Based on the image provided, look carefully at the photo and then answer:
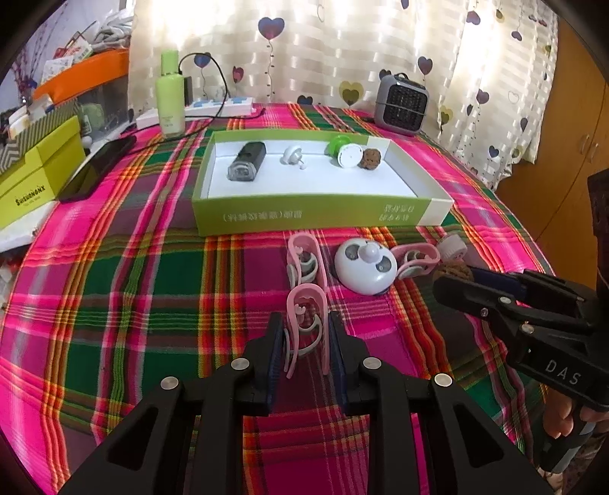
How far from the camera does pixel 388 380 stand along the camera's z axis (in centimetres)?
6.7

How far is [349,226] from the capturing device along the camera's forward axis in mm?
199

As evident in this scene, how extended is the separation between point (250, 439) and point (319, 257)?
0.114m

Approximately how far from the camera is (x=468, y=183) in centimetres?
33.3

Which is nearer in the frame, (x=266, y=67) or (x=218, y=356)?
(x=218, y=356)

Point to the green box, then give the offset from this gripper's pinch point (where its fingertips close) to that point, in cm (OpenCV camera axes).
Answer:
[316, 219], offset (1.0, -6.6, 5.3)

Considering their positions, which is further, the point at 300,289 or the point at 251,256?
the point at 251,256

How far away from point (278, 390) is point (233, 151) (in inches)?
10.20

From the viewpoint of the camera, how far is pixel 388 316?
0.149 meters

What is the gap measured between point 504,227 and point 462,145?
0.676 meters

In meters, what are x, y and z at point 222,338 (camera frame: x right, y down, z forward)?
(-0.048, 0.046, 0.126)

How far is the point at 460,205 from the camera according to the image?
0.261 meters

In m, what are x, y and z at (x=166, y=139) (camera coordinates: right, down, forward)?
(-0.225, -0.196, 0.300)

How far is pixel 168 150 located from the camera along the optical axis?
0.273 m

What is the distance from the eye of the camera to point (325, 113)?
1.501 ft

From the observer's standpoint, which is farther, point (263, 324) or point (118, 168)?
point (118, 168)

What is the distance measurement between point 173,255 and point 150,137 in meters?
0.317

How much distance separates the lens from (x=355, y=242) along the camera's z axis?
0.164 metres
